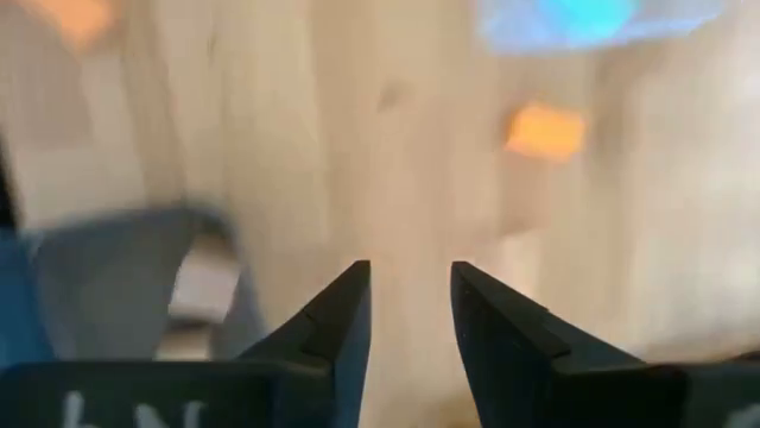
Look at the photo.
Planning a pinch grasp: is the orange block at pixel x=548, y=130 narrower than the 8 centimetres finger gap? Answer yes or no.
yes
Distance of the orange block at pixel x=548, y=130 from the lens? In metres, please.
0.323
